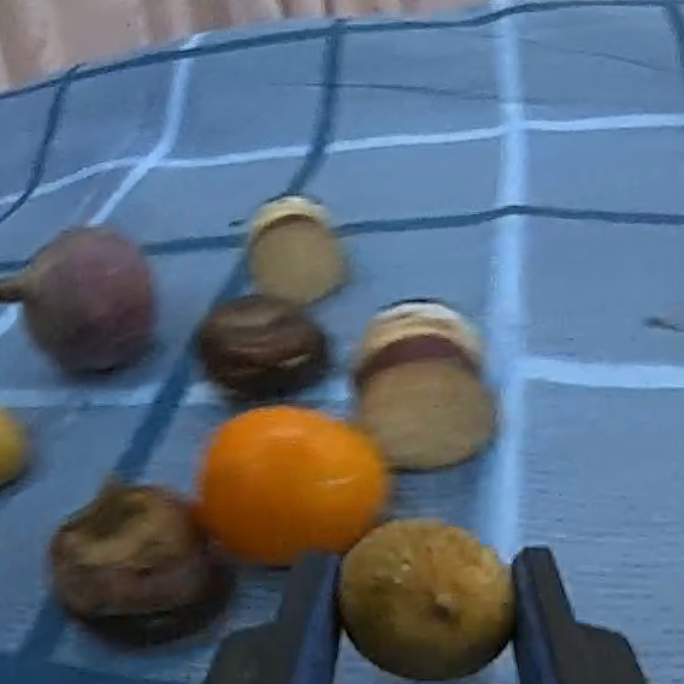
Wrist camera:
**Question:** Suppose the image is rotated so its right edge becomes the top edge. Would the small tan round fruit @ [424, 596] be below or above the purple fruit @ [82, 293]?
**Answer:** above

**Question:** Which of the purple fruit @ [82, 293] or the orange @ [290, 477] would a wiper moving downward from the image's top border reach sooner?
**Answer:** the purple fruit

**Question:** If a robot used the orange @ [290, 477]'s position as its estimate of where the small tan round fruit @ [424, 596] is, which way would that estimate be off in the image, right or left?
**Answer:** left

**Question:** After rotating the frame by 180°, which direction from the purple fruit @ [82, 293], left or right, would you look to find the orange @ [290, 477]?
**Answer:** left

